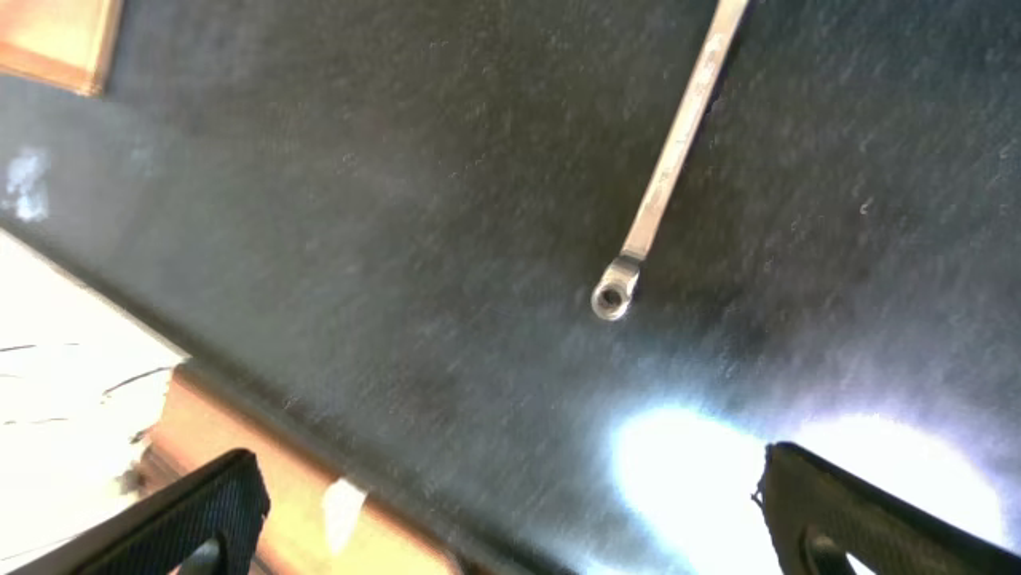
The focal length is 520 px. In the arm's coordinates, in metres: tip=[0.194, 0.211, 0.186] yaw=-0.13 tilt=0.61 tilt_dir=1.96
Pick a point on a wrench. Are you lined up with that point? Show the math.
Wrench: at (614, 288)
Going straight down, the gripper lands at: (640, 379)
Offset right in the picture ~ -0.011 m
Offset up in the picture ~ 0.046 m
Picture right, in the arm's axes = (cos(yaw), sin(yaw)) = (cos(-0.13), sin(-0.13)) = (0.992, -0.130)
Picture up, in the arm's axes = (-sin(yaw), cos(yaw)) = (0.130, 0.992)
Move = offset right * picture right + offset up * picture up = -0.011 * (0.992, -0.130) + 0.046 * (0.130, 0.992) = (-0.005, 0.047) m
Target = tip + move = (0.194, 0.211) + (-0.005, 0.047) = (0.189, 0.258) m
Distance to move = sqrt((-0.005)**2 + 0.047**2) = 0.047 m
Lined up (within 0.02 m)? 0.047 >= 0.02, so no
